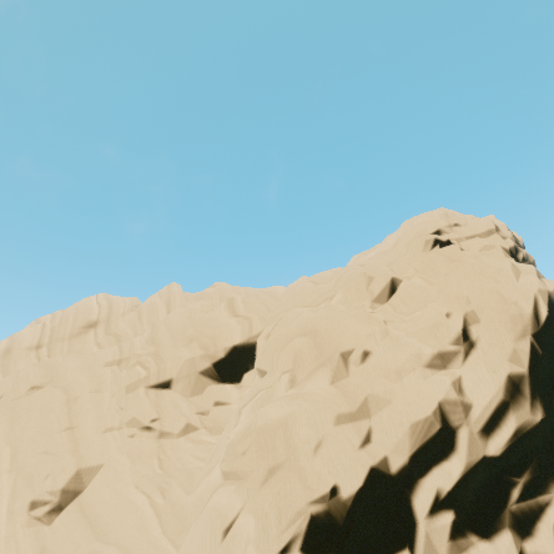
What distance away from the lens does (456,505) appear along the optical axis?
10.1m

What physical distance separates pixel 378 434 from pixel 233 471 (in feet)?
14.0

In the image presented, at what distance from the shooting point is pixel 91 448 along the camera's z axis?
1655 centimetres

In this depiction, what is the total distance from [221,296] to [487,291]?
1346 cm

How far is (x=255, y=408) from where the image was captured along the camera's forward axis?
43.2 ft

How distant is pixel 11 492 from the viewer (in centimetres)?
1447

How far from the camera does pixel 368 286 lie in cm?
1555

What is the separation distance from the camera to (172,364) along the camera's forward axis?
758 inches

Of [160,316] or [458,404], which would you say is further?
[160,316]

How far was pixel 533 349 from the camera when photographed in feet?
38.8

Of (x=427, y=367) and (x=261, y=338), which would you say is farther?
(x=261, y=338)

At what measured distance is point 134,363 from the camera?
2028cm

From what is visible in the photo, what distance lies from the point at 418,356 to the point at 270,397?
192 inches

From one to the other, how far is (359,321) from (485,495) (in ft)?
19.7

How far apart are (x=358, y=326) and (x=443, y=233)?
25.6ft

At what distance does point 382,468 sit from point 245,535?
12.4ft

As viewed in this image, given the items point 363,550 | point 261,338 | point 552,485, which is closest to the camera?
point 363,550

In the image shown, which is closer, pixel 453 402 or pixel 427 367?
pixel 453 402

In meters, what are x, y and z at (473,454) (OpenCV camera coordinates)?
(5.26, 4.77, 10.40)

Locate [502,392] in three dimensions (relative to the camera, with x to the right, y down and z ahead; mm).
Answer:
(6424, 3317, 10997)

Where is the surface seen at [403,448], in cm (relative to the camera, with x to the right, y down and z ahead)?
(337, 456, 1043)

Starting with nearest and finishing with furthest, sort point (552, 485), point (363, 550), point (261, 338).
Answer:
1. point (363, 550)
2. point (552, 485)
3. point (261, 338)

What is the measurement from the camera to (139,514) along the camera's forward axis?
13.3m
